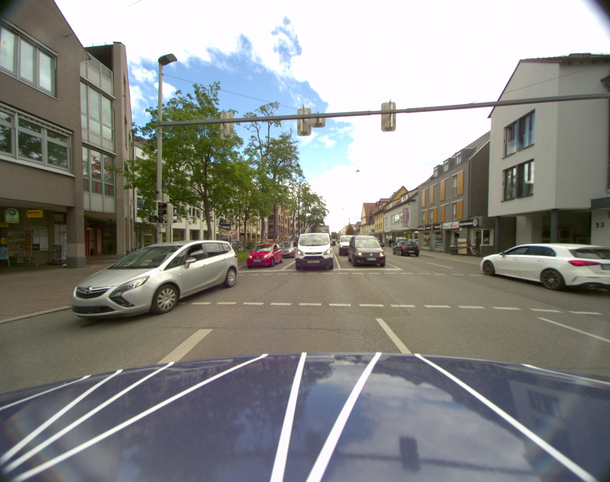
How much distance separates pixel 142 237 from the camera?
26651 millimetres

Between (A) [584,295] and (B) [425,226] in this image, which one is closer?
(A) [584,295]

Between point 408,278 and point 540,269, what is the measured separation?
403 cm

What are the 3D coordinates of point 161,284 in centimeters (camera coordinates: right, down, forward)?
(-318, 97, 486)

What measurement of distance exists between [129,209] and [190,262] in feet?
56.4

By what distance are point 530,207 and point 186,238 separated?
33.3 m

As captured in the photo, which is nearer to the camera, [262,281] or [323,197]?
[262,281]

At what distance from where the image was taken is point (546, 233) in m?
17.2

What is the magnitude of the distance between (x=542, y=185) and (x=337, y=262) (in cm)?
1345

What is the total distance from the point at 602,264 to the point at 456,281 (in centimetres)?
375

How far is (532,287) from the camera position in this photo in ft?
24.1

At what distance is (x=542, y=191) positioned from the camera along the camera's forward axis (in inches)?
534

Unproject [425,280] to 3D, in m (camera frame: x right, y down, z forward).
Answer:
(4.95, 1.63, 9.05)

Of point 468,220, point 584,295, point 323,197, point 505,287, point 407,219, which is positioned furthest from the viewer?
point 323,197

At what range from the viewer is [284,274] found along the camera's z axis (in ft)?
36.1

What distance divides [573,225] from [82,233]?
33559 mm

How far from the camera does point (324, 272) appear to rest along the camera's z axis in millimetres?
11734

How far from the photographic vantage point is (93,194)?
1314 centimetres

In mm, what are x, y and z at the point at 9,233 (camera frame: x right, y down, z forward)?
(-15926, -418, 11848)

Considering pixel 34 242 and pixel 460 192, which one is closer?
pixel 34 242

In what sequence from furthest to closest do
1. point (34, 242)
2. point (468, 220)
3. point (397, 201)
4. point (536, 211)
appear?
point (397, 201), point (468, 220), point (536, 211), point (34, 242)

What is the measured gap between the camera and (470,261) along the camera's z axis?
17.3 meters

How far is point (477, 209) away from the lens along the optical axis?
20.4 m
